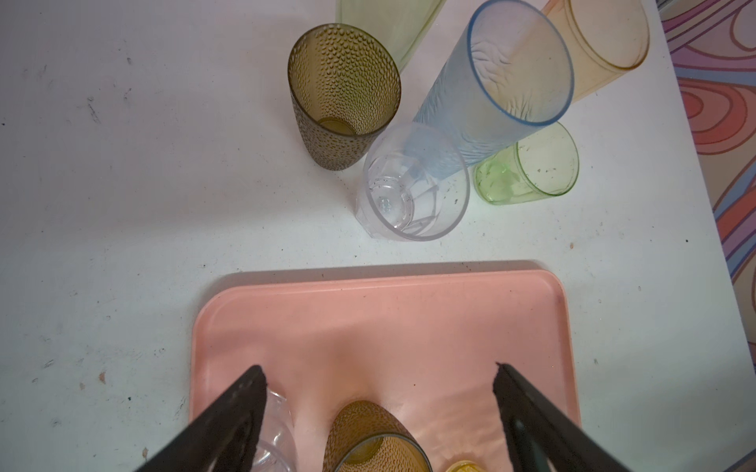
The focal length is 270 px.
Q: Move the jaws to point at the dimpled olive-brown tumbler seen at (345, 87): how far each way in centimeters? Digits only. Count right and down as positive.
A: -2.8, -9.0
Q: Which is closest to the gripper fingers — the pink tray seen at (403, 343) or the amber tumbler seen at (358, 428)?
A: amber tumbler
Q: Along the approach direction, how far is the dimpled olive-brown tumbler seen at (345, 87) past the fingertips in centimeters? Digits only.
A: 20.1
